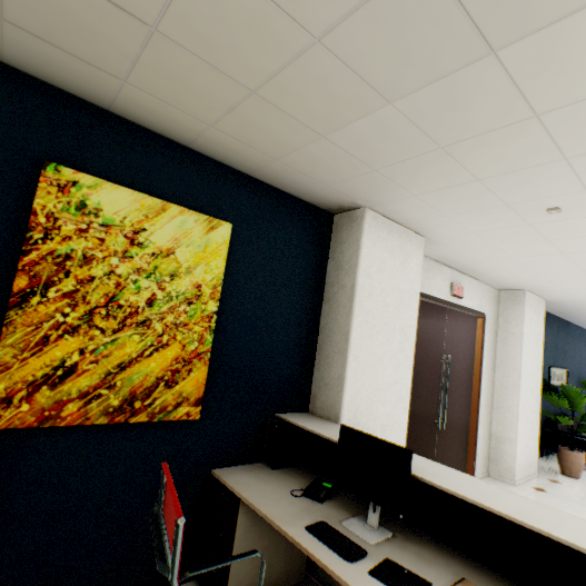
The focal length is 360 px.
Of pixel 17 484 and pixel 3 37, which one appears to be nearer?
pixel 3 37

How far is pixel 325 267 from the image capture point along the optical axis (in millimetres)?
3391

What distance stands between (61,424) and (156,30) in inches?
81.4

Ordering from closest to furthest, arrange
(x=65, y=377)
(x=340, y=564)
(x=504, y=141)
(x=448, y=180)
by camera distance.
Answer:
(x=340, y=564) → (x=504, y=141) → (x=65, y=377) → (x=448, y=180)

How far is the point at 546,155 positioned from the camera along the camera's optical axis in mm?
1955

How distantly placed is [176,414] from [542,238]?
3511 mm

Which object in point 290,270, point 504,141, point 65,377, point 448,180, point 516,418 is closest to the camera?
point 504,141

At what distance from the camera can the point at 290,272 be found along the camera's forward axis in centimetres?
314

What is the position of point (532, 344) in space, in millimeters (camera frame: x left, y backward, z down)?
(-3999, -5716, 851)

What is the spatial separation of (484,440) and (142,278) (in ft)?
18.4

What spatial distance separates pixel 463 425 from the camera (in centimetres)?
523

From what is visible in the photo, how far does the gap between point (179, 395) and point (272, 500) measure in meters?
0.92

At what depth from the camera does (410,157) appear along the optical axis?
2216 millimetres

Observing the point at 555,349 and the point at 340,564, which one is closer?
the point at 340,564

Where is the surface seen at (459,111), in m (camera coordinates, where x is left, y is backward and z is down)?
(-0.84, -1.73, -0.91)

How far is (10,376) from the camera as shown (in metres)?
1.96

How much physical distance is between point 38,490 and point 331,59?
269 cm

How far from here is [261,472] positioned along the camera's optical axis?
2.74 meters

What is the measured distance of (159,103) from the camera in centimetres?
210

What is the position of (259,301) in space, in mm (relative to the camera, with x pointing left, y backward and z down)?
(265, -2940, 71)

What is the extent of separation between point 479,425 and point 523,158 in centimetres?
466

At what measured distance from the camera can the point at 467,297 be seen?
16.9 feet

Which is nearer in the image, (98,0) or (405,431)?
(98,0)
